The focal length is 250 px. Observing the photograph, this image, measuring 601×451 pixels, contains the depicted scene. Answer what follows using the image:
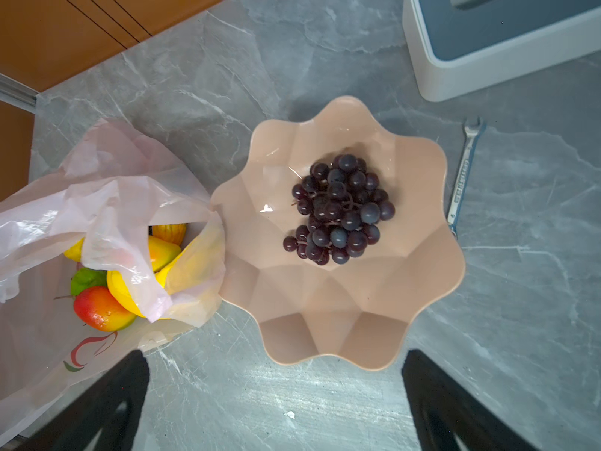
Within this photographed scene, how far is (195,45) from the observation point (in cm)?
41.6

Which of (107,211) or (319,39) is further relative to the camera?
(319,39)

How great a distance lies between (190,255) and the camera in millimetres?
234

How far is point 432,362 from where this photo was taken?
88mm

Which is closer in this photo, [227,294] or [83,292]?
[227,294]

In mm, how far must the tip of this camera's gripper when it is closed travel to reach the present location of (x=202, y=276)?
165

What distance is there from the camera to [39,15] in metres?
0.41

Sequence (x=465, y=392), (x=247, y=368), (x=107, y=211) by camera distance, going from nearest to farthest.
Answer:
(x=465, y=392) → (x=107, y=211) → (x=247, y=368)

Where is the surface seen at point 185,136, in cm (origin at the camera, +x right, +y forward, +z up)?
(-19.4, 40.2, 13.8)

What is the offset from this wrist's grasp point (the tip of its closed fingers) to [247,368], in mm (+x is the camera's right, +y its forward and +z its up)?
(-62, 236, -128)

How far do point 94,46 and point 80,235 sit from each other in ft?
1.58

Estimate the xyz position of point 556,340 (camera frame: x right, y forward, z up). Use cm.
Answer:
(22.5, 24.9, -9.5)

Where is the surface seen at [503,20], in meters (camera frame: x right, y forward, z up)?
(0.173, 0.230, 0.165)

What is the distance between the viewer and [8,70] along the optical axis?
514mm

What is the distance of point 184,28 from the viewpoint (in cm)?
42.9

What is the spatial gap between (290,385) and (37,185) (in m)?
0.41

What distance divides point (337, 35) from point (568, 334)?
0.39m

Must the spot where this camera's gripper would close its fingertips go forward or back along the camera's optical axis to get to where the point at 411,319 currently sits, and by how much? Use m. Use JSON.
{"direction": "forward", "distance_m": 0.135}

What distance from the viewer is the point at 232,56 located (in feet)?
1.28

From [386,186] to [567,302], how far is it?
18.1cm

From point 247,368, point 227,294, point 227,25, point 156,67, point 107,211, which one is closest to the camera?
point 107,211

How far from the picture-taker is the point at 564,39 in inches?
9.18

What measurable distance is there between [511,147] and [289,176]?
0.763 ft

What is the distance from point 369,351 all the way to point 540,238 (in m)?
0.19

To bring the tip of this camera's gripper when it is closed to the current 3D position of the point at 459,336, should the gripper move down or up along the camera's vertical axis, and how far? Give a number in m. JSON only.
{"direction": "down", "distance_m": 0.055}

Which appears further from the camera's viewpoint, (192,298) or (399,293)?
(399,293)

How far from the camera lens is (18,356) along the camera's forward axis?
316 millimetres
